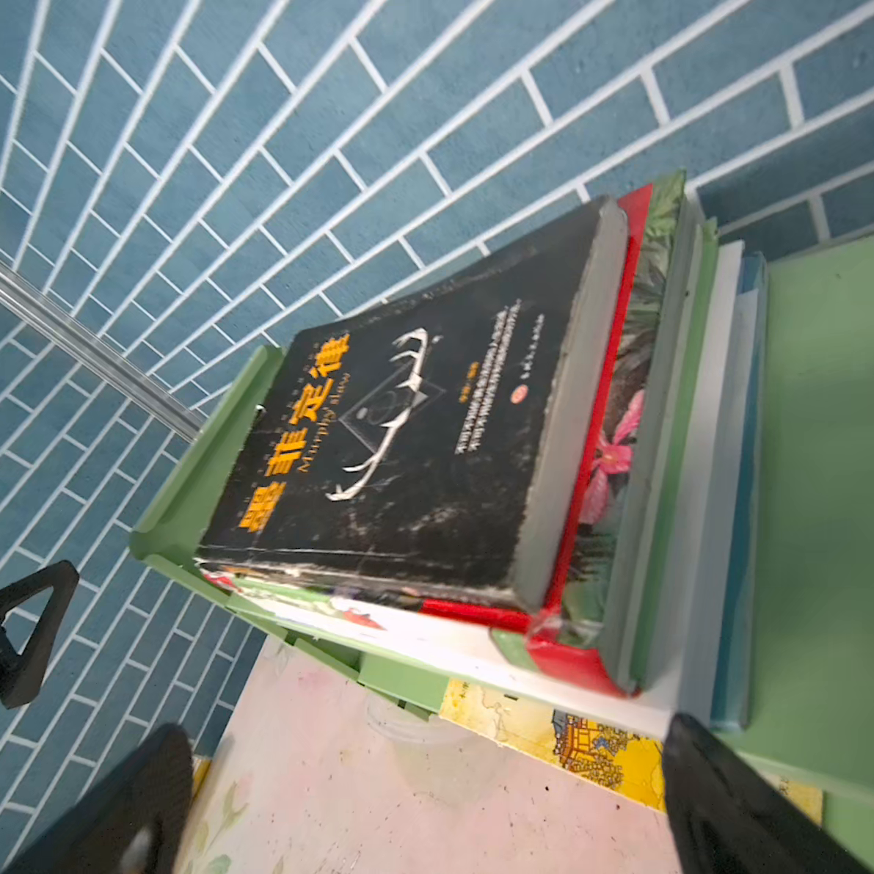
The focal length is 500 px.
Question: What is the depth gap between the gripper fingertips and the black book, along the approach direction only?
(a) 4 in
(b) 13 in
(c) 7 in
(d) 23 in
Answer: (a) 4 in

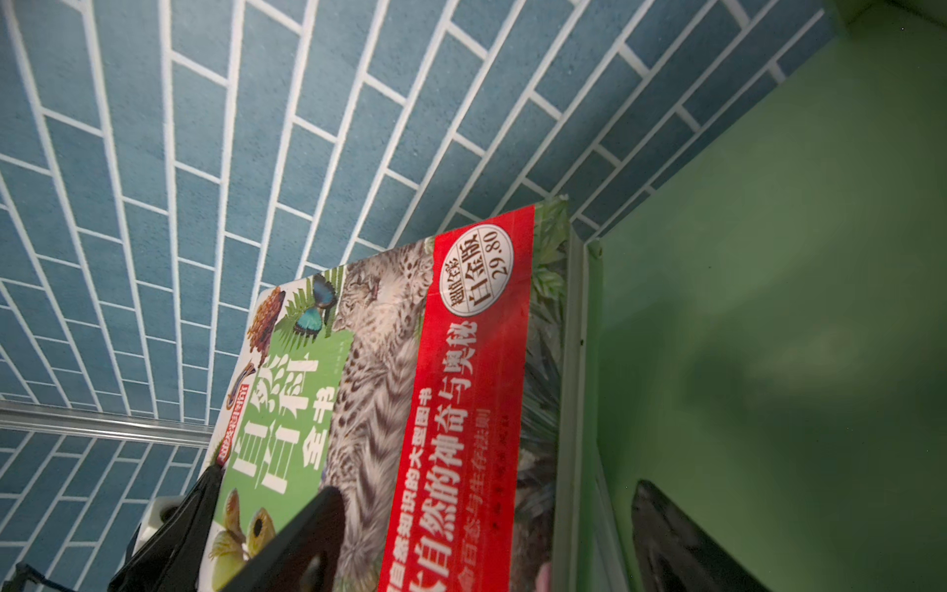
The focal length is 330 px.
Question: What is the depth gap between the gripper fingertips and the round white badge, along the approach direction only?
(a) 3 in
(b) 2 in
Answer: (a) 3 in

